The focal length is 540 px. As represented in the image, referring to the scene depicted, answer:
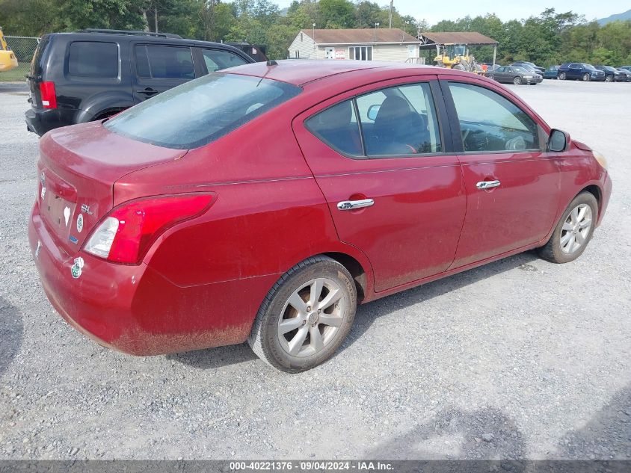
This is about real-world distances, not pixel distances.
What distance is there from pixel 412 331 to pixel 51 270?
228 cm

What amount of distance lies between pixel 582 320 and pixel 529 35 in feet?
254

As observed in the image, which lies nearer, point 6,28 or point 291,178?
point 291,178

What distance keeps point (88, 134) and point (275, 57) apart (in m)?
62.6

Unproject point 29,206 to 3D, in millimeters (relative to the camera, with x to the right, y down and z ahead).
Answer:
(-3125, -327, 5892)

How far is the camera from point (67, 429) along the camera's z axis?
2650 millimetres

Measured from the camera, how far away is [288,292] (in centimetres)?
292

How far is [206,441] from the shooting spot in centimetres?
262

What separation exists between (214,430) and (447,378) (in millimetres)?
1388

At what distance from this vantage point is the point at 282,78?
3.34m

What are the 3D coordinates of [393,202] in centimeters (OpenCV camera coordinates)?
(47, -20, 326)

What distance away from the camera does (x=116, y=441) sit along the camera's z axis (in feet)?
8.49

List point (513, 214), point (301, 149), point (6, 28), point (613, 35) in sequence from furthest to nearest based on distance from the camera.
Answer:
point (613, 35) → point (6, 28) → point (513, 214) → point (301, 149)

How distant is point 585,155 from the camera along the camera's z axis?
4.68 m

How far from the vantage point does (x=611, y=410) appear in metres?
2.95

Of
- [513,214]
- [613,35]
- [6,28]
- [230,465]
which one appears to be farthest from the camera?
[613,35]

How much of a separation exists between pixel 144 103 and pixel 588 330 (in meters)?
3.51

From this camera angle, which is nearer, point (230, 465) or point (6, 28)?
point (230, 465)

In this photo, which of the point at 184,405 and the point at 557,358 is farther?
the point at 557,358

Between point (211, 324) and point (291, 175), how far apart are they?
0.88 metres

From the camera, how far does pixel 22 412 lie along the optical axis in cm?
274

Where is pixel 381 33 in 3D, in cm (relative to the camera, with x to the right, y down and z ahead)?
(833, -2559, 6788)

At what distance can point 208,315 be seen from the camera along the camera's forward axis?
8.85 ft
